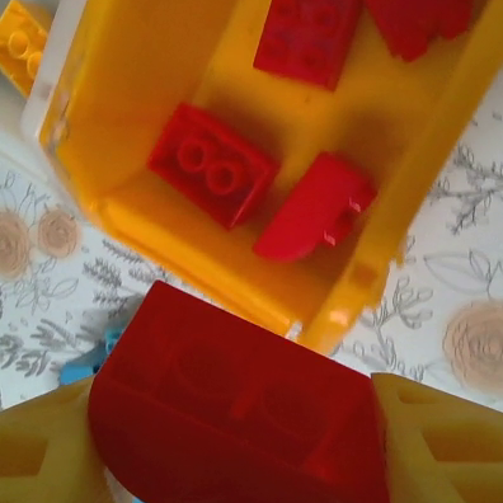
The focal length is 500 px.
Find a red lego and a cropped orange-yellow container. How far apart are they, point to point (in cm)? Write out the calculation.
Red lego: pixel (201, 155), depth ≈ 21.4 cm
Cropped orange-yellow container: pixel (175, 9), depth ≈ 18.6 cm
Offset across the image ≈ 5.3 cm
Depth offset = 21.4 - 18.6 = 2.8 cm
Distance = √(offset across the image² + depth offset²) = √(5.3² + 2.8²) = 6.0 cm
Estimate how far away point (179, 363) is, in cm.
8.2
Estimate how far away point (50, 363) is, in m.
0.286
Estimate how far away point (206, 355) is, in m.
0.086
